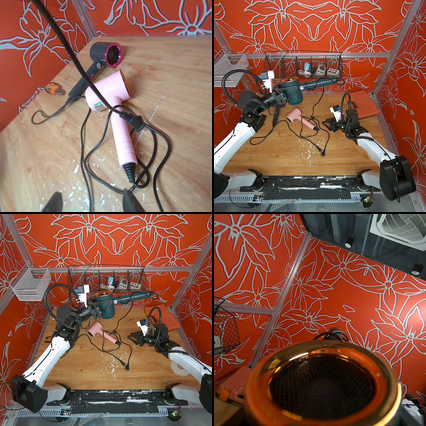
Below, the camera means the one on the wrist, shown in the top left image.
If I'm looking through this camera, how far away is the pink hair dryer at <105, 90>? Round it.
about 36 cm
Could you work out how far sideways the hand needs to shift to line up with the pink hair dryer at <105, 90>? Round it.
right: 3 cm
